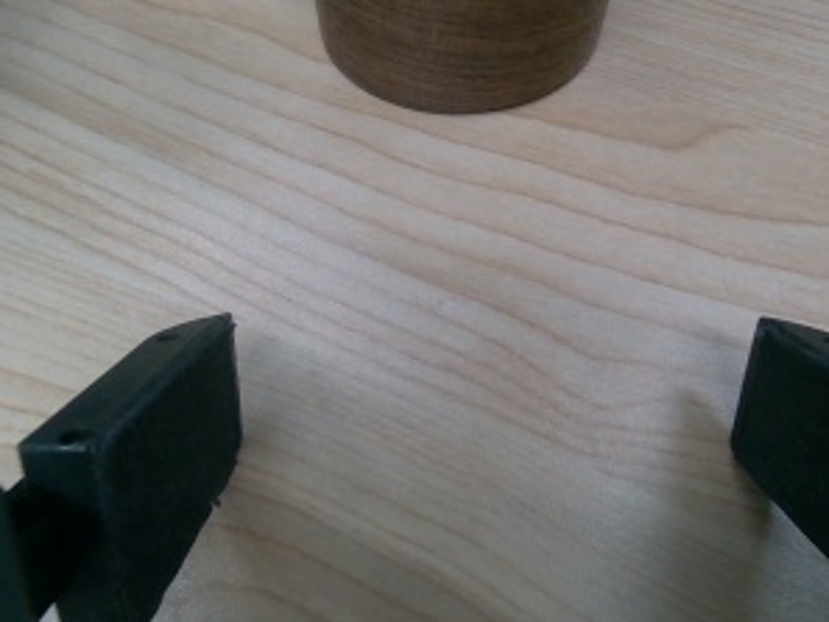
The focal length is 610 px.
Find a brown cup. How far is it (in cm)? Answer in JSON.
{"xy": [464, 46], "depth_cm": 12.0}
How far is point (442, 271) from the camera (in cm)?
11.8
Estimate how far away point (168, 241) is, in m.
0.122
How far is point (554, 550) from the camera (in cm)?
9.5
